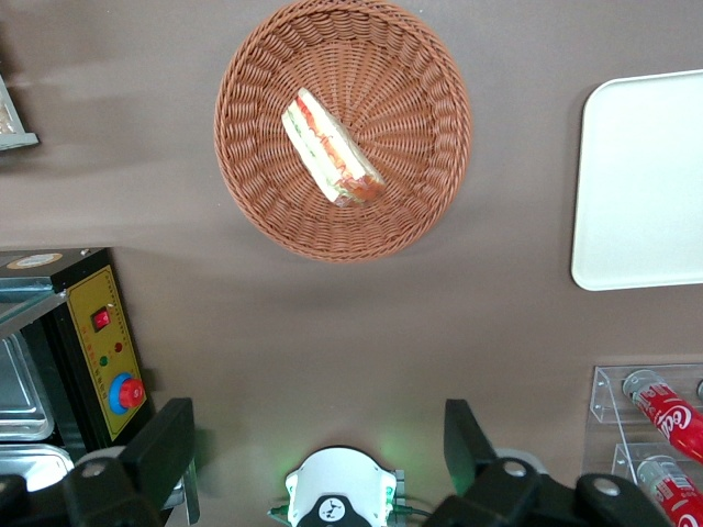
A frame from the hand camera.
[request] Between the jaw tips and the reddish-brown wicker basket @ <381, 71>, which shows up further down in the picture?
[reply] the jaw tips
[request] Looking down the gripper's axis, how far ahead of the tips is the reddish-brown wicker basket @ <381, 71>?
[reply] 37.4 cm
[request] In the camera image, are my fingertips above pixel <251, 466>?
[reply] yes
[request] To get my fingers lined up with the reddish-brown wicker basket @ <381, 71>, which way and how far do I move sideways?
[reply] 4.6 cm right
